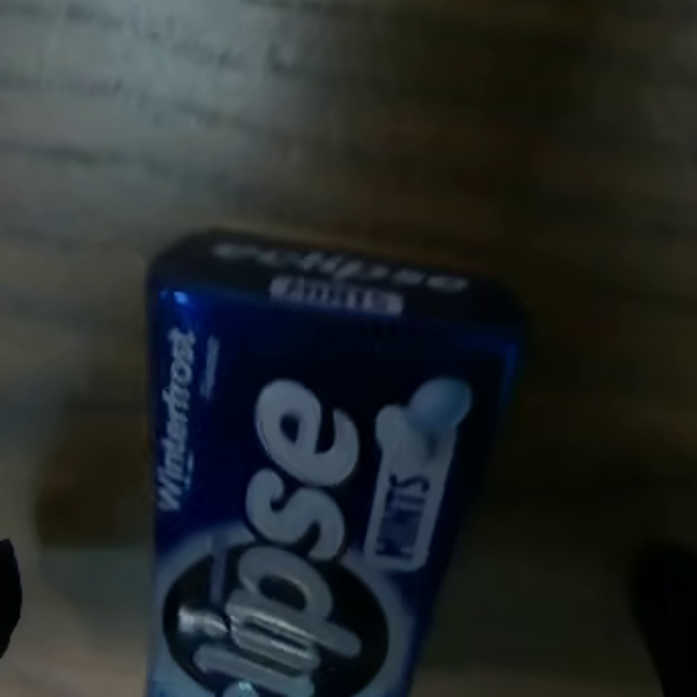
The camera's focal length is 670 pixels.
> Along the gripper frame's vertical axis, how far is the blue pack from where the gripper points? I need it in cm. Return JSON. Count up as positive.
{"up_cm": 2.4}
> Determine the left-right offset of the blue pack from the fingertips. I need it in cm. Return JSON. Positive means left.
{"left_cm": 0.3}
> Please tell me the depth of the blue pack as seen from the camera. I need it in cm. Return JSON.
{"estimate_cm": 7.6}
